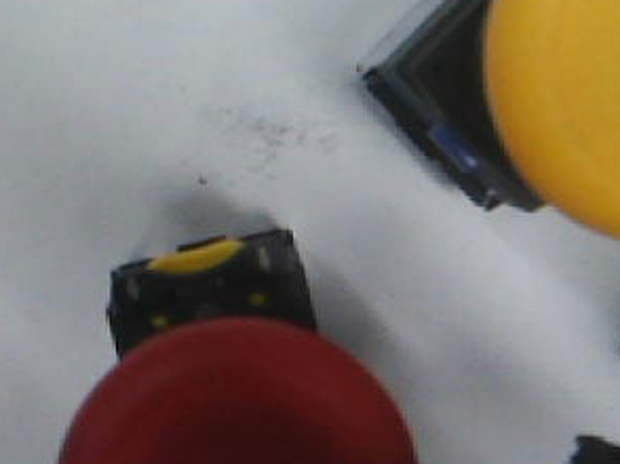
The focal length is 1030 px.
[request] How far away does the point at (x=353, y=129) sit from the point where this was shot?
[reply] ~17.7 centimetres
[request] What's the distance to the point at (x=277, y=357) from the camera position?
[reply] ~10.3 centimetres
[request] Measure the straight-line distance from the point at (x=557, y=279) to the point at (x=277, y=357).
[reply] ~9.4 centimetres
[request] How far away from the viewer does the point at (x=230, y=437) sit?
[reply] ~10.2 centimetres
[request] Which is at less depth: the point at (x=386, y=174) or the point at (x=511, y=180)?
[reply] The point at (x=511, y=180)
